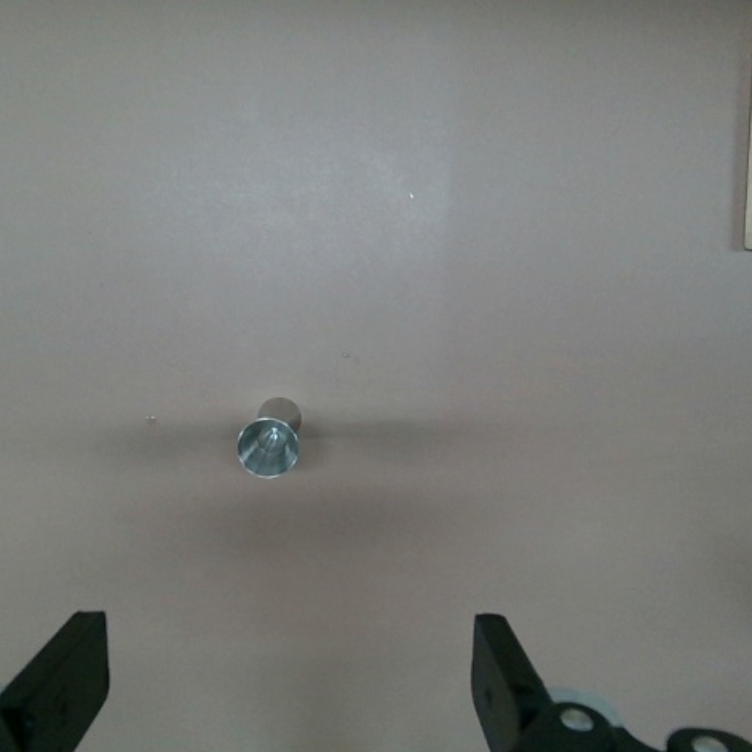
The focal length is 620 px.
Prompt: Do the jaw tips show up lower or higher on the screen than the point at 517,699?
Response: Higher.

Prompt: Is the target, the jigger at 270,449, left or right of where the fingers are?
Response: Left.

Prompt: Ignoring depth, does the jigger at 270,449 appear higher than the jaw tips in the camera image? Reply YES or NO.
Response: YES.

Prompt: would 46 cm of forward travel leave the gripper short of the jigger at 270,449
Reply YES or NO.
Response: NO.

